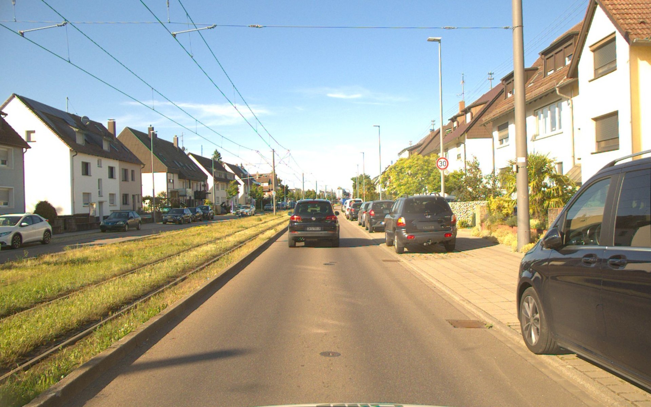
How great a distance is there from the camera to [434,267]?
13.1 m

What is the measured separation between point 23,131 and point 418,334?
5261 centimetres

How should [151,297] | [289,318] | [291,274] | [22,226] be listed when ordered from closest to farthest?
1. [289,318]
2. [151,297]
3. [291,274]
4. [22,226]

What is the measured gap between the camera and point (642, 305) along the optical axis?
12.5 ft

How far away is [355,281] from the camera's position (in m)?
11.1

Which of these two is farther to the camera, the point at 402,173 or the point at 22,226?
the point at 402,173

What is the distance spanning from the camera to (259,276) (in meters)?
11.8

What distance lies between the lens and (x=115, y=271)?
41.3ft

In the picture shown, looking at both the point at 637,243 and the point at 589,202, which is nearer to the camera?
the point at 637,243

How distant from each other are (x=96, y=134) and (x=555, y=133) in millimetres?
47902

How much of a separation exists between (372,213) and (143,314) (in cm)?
2035

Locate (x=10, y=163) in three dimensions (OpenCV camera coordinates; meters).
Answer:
(-23.79, -2.60, 40.70)

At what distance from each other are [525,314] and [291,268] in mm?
7893

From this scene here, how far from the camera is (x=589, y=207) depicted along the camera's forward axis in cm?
496

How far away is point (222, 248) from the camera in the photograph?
18.2 meters

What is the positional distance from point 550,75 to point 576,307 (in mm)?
27684

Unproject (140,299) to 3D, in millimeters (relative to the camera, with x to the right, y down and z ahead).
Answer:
(-3107, 1544, 8959)

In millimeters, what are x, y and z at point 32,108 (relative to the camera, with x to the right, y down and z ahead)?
(-27554, -8106, 50599)

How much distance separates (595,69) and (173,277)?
1854 cm

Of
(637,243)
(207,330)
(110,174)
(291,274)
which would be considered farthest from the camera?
(110,174)

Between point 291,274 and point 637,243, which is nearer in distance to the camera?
point 637,243

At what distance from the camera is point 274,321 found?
7.42 metres

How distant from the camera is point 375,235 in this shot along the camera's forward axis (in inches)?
990
